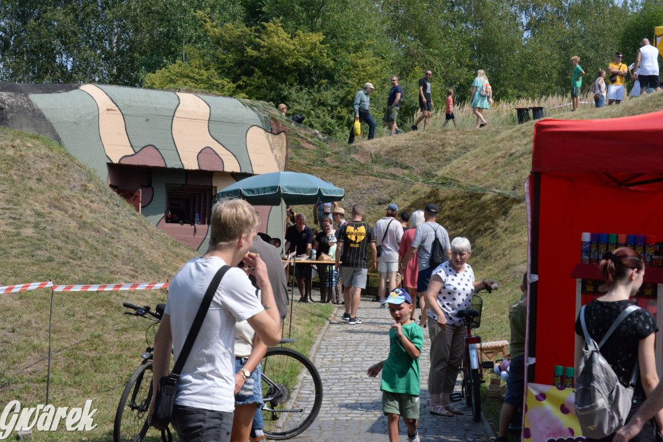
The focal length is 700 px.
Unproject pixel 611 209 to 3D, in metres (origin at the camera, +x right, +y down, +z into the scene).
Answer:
(2.21, -0.09, 5.50)

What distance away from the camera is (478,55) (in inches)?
2283

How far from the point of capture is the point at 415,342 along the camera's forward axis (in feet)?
17.3

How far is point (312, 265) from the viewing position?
581 inches

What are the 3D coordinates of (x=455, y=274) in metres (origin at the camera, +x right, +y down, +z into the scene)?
(1.19, 0.51, 6.66)

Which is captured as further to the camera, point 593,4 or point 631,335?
point 593,4

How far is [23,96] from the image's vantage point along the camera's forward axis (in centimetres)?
1499

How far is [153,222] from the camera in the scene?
1656 cm

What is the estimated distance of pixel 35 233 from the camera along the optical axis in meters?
11.4

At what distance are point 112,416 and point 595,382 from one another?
4.56 meters

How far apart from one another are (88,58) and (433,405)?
43.2 m

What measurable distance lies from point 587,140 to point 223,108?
13.3 metres

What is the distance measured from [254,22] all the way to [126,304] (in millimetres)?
35350

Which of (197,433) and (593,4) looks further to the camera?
(593,4)

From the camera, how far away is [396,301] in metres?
5.24

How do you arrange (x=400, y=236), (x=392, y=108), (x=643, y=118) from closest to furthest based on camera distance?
1. (x=643, y=118)
2. (x=400, y=236)
3. (x=392, y=108)

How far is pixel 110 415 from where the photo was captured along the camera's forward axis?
6.46 meters

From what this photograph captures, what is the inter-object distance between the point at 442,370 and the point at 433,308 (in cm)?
60

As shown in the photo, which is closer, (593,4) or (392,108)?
(392,108)

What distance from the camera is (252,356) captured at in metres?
4.30

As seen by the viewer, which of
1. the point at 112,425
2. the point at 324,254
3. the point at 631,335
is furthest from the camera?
the point at 324,254

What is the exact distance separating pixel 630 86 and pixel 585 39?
33.0ft

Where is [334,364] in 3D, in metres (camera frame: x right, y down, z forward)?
(0.03, 1.76, 8.55)
